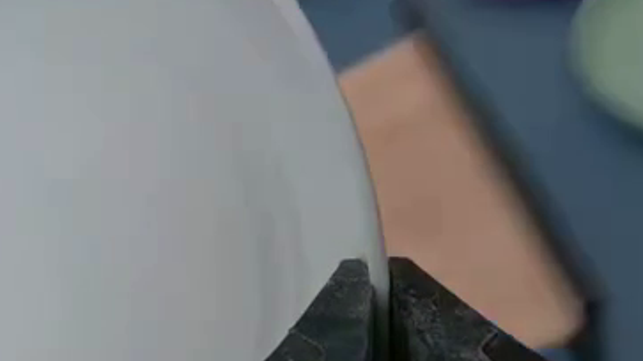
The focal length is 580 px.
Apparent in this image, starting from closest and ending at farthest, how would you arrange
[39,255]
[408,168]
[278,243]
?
[278,243] → [39,255] → [408,168]

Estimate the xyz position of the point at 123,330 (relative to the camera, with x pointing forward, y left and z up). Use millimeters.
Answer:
(144, 50, -38)

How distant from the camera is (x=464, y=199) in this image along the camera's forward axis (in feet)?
0.904

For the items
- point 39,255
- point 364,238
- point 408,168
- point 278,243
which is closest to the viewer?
point 364,238

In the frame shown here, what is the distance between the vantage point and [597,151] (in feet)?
1.360

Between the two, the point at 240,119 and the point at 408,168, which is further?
the point at 408,168

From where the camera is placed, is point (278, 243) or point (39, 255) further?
point (39, 255)

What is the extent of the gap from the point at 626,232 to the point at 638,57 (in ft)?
0.481

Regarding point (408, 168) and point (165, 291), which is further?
point (408, 168)

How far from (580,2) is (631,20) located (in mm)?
53

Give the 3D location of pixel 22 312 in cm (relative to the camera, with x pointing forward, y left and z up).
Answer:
(15.3, 8.0, -3.5)

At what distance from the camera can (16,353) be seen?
15.4 centimetres

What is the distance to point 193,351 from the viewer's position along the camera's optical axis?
0.136 meters

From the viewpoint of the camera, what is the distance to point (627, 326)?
0.346m

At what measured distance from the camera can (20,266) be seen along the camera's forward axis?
0.500ft

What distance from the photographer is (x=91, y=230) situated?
0.144m

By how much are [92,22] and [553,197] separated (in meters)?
0.356

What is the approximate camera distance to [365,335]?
75 mm

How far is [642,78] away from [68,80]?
41.6 centimetres

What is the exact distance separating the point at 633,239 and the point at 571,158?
0.077 meters

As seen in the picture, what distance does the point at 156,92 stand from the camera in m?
0.133

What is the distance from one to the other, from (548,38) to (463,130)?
246mm

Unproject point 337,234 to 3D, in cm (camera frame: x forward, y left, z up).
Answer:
(11.2, -0.3, -1.1)
